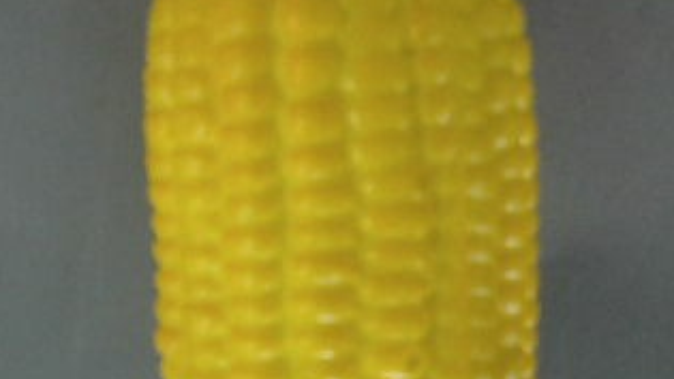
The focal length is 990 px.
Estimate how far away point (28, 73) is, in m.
0.18
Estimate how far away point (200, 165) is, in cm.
11.2
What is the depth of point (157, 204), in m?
0.12
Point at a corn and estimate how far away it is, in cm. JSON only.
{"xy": [343, 125], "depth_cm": 10.7}
